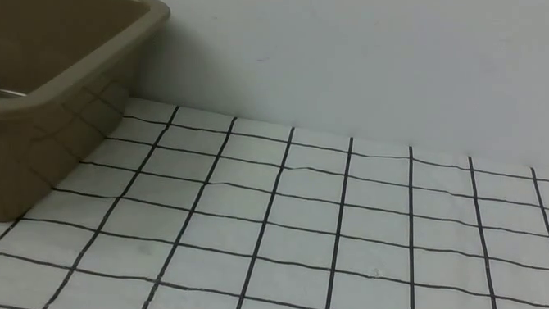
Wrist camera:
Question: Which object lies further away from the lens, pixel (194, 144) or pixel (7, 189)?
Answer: It's pixel (194, 144).

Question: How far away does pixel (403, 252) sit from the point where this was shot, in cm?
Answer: About 46.2cm from the camera.

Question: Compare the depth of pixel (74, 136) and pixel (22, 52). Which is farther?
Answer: Pixel (22, 52) is further.

